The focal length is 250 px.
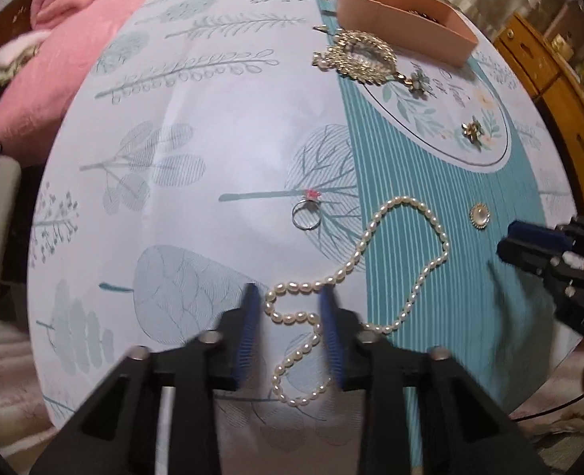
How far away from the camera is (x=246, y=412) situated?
116mm

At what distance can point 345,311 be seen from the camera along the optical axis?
99 millimetres

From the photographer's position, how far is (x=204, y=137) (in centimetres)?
15.1

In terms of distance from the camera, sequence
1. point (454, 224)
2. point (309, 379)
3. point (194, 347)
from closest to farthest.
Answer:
point (194, 347)
point (309, 379)
point (454, 224)

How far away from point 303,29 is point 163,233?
9.26 inches

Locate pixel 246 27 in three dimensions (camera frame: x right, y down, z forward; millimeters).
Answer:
(-48, -220, 184)

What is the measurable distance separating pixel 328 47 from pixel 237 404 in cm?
28.0

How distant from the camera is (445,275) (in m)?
0.138

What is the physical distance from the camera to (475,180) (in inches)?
6.13

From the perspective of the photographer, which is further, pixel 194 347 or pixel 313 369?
pixel 313 369

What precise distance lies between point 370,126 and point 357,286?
0.371ft

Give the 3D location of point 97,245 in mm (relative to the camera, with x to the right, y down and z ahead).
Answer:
(-136, 8, 132)

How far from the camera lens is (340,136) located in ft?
0.511

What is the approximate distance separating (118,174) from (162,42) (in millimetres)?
174

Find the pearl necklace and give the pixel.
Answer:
(376, 268)

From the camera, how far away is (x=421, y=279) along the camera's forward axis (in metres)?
0.136

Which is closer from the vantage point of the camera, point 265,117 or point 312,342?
point 312,342

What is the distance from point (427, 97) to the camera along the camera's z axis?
0.563ft
